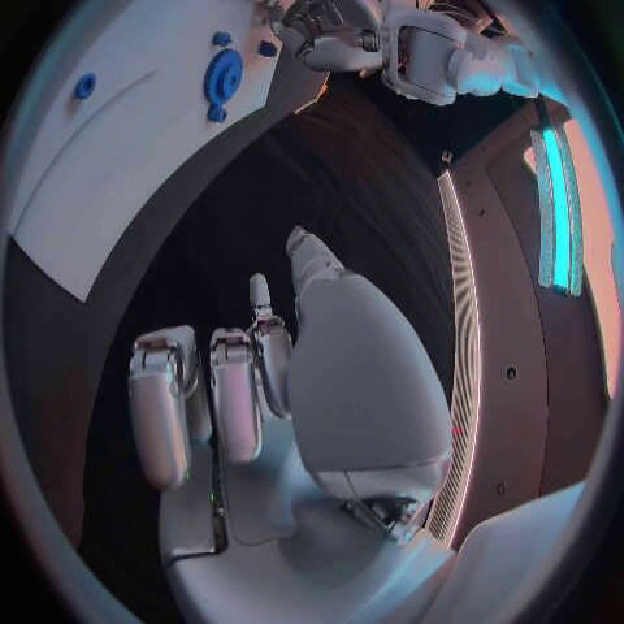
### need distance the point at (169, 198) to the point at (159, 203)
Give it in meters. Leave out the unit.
0.021

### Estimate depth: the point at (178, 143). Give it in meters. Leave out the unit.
0.137

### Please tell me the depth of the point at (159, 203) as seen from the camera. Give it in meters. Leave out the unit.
0.165

